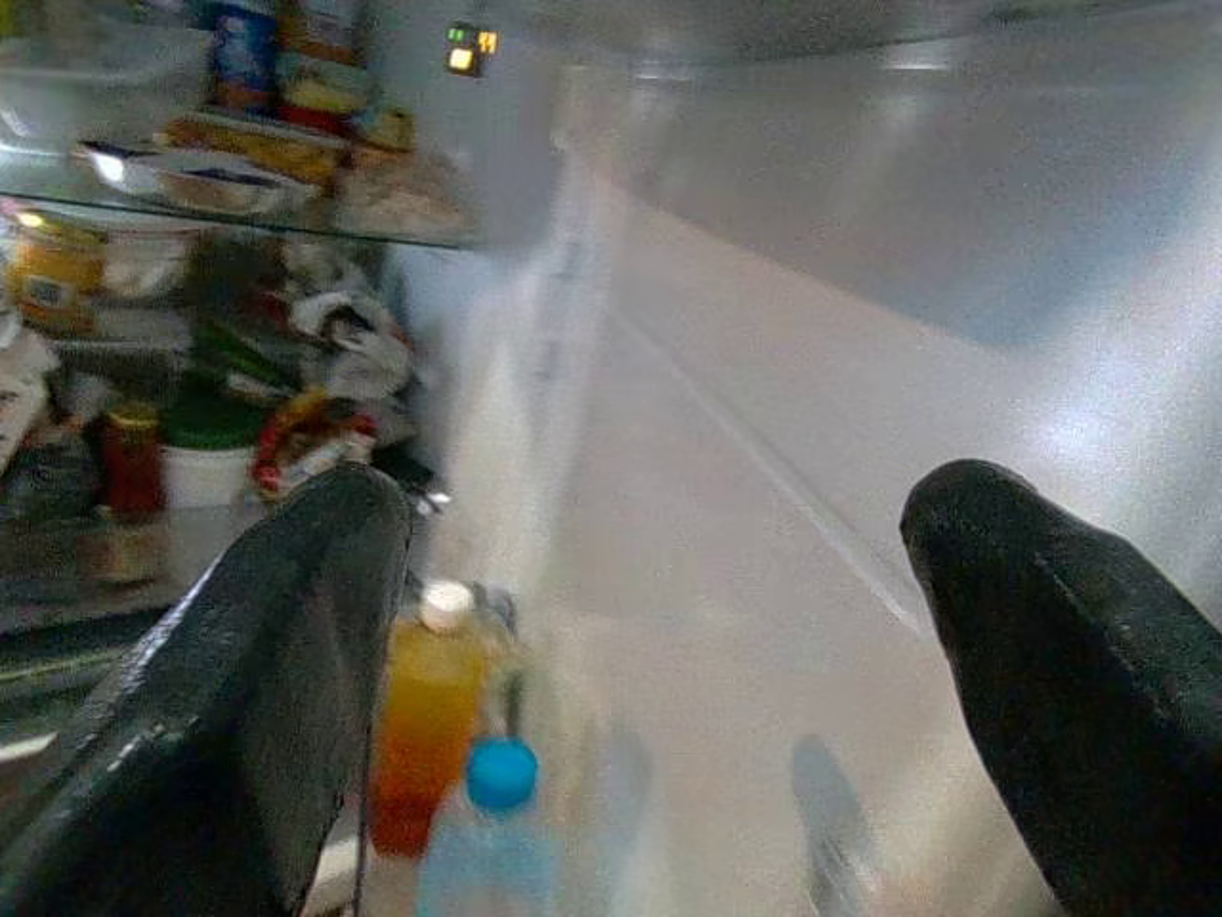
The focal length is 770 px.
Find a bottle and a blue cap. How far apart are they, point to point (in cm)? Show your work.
Bottle: pixel (489, 864), depth ≈ 34.7 cm
Blue cap: pixel (503, 765), depth ≈ 33.6 cm
Difference in the image plane ≈ 5.0 cm
Depth difference = 34.7 − 33.6 = 1.1 cm
Total distance = √(difference in the image plane² + depth difference²) = √(5.0² + 1.1²) = 5.1 cm
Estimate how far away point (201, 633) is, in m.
0.061
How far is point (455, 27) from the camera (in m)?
0.697
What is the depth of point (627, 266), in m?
0.496
